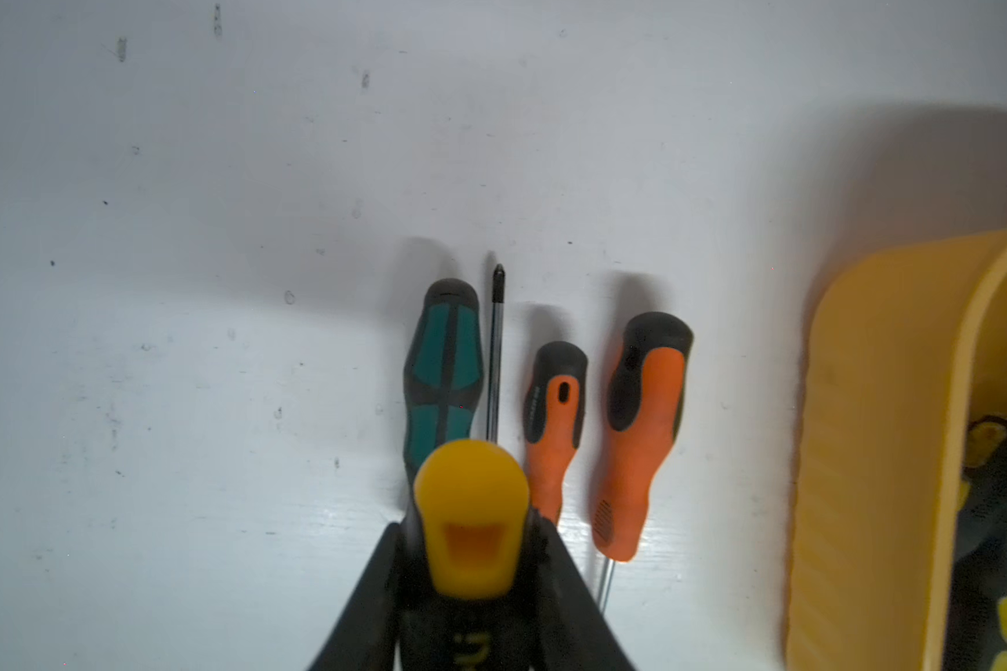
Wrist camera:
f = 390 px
The yellow cap at column 469, row 483 is the target. Does the orange-handled screwdriver at column 647, row 379 need to go farther from the camera or closer to it to reach it? Pick one.
A. closer
B. farther
A

Seen from the wrist camera, is moving the orange-handled screwdriver at column 647, row 379 toward the yellow cap at column 469, row 483 a move to the right or to the left?
A. left
B. right
A

Is the yellow cap at column 469, row 483 at a larger or smaller distance from the camera than the teal-handled screwdriver at column 442, row 374? Pick farther or closer.
A. farther
B. closer
B

Imagine someone sliding the teal-handled screwdriver at column 442, row 374 over to the orange-handled screwdriver at column 647, row 379. Right or left, in the image?
A. left
B. right
B

Does the yellow cap at column 469, row 483 measure over 49 mm across?
A. Yes
B. No
B

